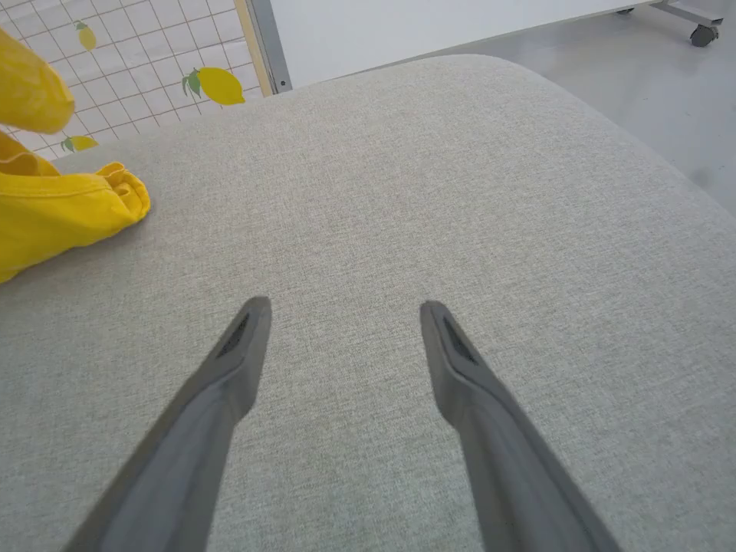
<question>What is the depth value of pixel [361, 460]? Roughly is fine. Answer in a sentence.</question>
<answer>It's roughly 16 centimeters from the lens.</answer>
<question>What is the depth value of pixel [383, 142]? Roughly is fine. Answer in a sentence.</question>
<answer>It's roughly 30 centimeters from the lens.</answer>
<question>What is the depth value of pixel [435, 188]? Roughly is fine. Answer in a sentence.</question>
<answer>It's roughly 26 centimeters from the lens.</answer>
